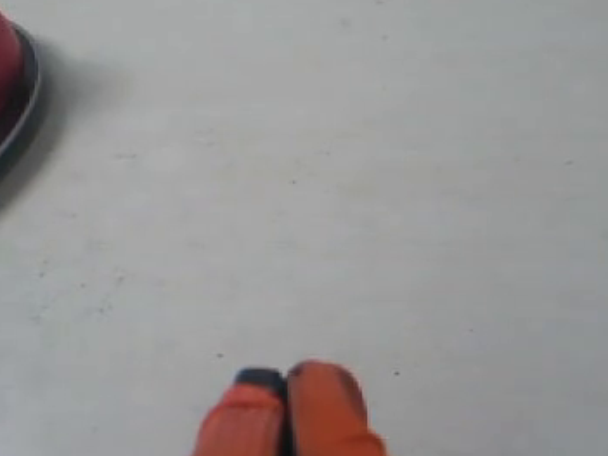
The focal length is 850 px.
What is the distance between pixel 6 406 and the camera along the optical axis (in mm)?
344

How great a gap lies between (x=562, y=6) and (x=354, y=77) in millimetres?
115

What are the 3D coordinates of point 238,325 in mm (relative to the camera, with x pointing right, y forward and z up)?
(-27, 346, -39)

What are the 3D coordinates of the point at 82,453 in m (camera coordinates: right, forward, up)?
(-0.083, 0.321, -0.084)

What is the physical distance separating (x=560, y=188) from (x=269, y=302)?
0.130 meters

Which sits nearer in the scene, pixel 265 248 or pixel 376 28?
pixel 265 248

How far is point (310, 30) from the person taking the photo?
0.491m

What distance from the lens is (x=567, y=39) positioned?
428mm

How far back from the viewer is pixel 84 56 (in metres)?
0.532

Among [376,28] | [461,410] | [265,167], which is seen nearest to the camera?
[461,410]

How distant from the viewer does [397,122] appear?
0.413 m

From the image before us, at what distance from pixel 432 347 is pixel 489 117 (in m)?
0.133

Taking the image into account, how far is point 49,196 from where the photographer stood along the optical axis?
0.436m

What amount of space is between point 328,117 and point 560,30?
0.414 ft

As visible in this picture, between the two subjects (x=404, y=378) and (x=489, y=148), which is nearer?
(x=404, y=378)

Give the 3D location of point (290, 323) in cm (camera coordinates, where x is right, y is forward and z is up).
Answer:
(-0.6, 34.1, -3.8)

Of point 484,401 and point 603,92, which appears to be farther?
point 603,92

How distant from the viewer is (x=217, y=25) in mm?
521

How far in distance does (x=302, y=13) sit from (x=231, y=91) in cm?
7.8

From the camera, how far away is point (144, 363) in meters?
0.344

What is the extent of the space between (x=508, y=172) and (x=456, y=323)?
84 millimetres

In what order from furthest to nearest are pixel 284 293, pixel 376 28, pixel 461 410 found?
pixel 376 28 > pixel 284 293 > pixel 461 410

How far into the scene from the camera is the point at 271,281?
1.177 feet
